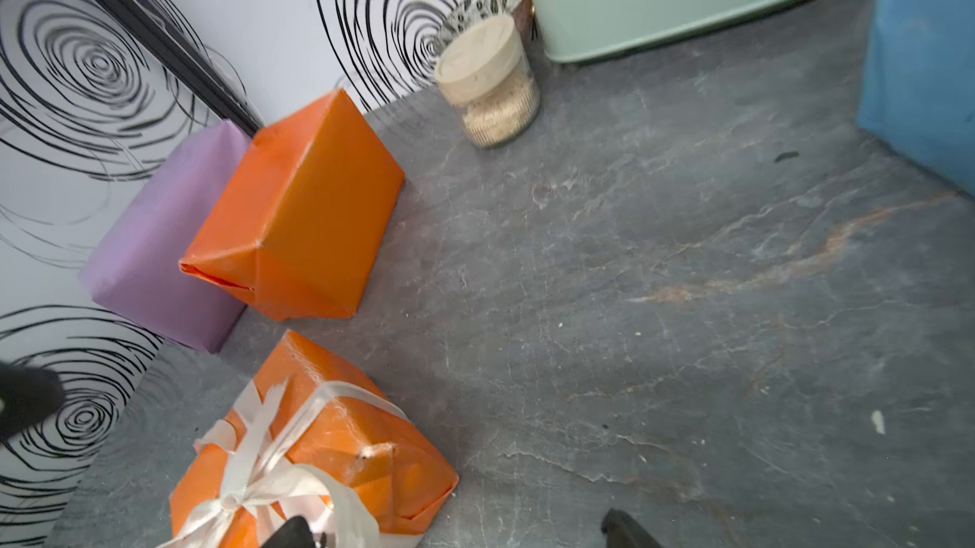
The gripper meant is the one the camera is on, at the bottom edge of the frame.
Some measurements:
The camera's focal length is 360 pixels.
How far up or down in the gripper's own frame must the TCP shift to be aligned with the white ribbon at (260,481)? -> down: 6.4 cm
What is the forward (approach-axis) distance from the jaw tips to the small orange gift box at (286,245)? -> 22.6 cm
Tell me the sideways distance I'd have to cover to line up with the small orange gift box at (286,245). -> left: 14.1 cm
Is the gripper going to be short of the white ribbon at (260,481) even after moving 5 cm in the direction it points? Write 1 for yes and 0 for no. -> 1
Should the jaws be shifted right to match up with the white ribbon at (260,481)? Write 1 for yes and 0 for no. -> 0
